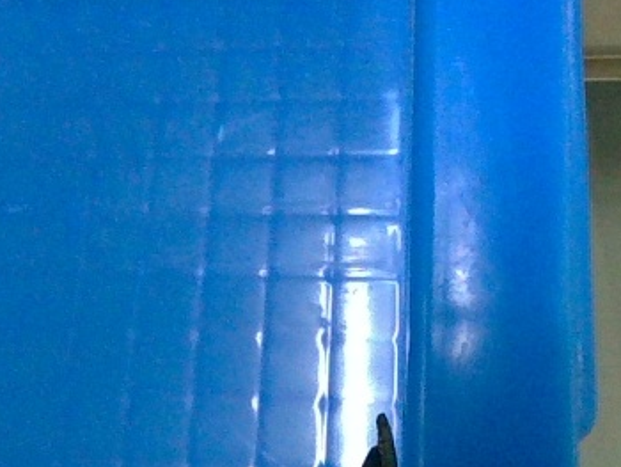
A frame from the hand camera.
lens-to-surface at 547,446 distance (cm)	6
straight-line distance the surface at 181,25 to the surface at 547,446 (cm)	24
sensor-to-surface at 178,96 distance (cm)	26
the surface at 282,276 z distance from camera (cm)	24
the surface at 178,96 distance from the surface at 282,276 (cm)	8
